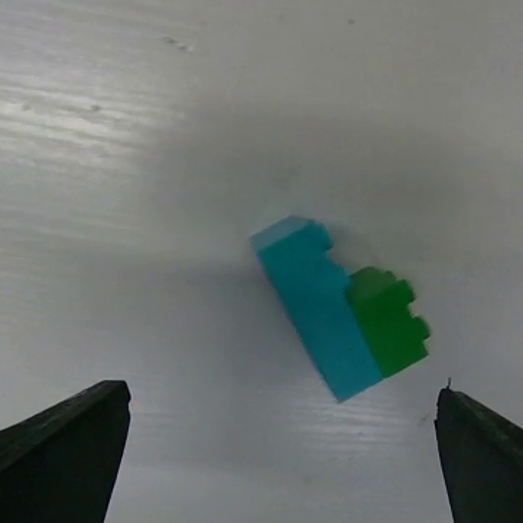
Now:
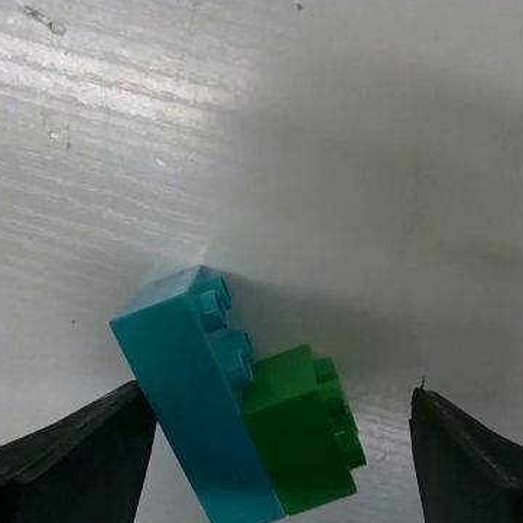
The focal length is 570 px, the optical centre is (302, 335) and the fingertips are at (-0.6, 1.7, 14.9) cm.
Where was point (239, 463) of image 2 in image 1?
[350, 342]
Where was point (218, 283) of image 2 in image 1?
[319, 222]
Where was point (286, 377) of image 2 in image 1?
[370, 282]
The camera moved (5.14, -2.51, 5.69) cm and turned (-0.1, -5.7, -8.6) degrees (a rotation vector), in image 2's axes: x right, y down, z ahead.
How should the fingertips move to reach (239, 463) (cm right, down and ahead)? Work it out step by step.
Same point in image 1: (350, 342)
Lens distortion: small
Without the rotation = (350, 342) rotated by (0.1, 5.7, 8.6) degrees = (406, 353)
Shift in x = 406 − 239 = 167 px
Pixels from centre = 406 − 302 = 104 px
Depth = (focal length × move right − pixels from centre × move ahead) / shift = (570 × 5.14 − 104 × 5.69) / 167 = (2929.8 − 591.76) / 167 = 2338.04 / 167 = 14.0 cm
Right of the camera = (x − centre x) × depth / focal length = (239 − 302) × 14.0 / 570 = -1.5 cm
Down from the camera = (y − centre y) × depth / focal length = (463 − 335) × 14.0 / 570 = 3.1 cm
Offset = (right, down, depth) − fingertips = (-1.5, 3.1, 14.0) − (-0.6, 1.7, 14.9) = (-0.9, 1.4, -0.9) cm
Would closing now pinch that exact spot? yes
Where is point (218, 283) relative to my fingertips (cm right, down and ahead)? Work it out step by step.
Same point in image 1: (319, 222)
Lens distortion: small
Without the rotation = (319, 222) rotated by (0.1, 5.7, 8.6) degrees = (393, 228)
Shift in x = 393 − 218 = 175 px
Pixels from centre = 393 − 302 = 91 px
Depth = (focal length × move right − pixels from centre × move ahead) / shift = (570 × 5.14 − 91 × 5.69) / 175 = (2929.8 − 517.79) / 175 = 2412.01 / 175 = 13.8 cm
Right of the camera = (x − centre x) × depth / focal length = (218 − 302) × 13.8 / 570 = -2.0 cm
Down from the camera = (y − centre y) × depth / focal length = (283 − 335) × 13.8 / 570 = -1.3 cm
Offset = (right, down, depth) − fingertips = (-2.0, -1.3, 13.8) − (-0.6, 1.7, 14.9) = (-1.4, -3.0, -1.1) cm
Would closing now pinch that exact spot? no
